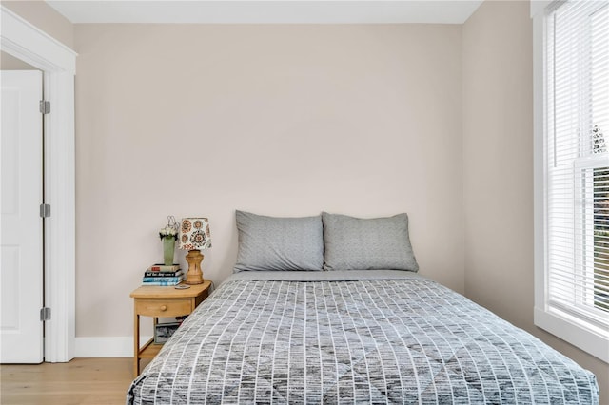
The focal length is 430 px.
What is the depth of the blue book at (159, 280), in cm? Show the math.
Endpoints: (141, 282), (182, 280)
True span ≈ 28.2 cm
Span in pixels = √((182 − 141)² + (282 − 280)²) = 41 px
Distance = focal length × true span ÷ span in pixels = 430 × 28.2 ÷ 41 = 295.8 cm
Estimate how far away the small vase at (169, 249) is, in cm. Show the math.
Endpoints: (168, 237), (170, 266)
True span ≈ 20.9 cm
Span in pixels = √((170 − 168)² + (266 − 237)²) = 29 px
Distance = focal length × true span ÷ span in pixels = 430 × 20.9 ÷ 29 = 309.9 cm
